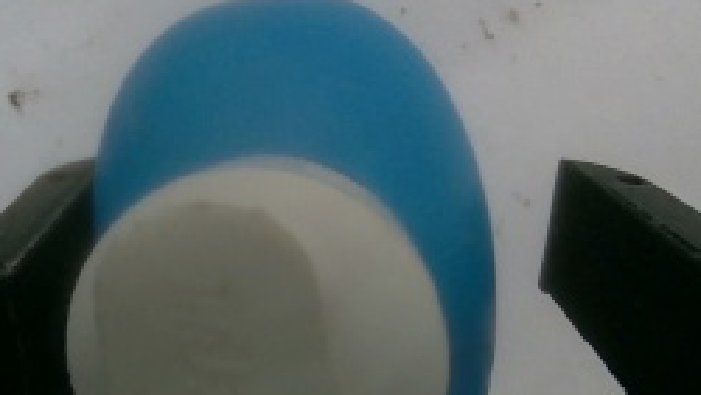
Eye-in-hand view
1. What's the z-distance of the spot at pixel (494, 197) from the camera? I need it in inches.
9.4
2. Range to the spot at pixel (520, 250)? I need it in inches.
9.6
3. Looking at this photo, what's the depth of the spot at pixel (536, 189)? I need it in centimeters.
23.9
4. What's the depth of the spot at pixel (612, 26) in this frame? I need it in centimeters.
22.8
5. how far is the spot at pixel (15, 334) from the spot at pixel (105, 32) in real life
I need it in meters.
0.188
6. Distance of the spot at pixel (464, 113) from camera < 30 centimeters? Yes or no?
yes
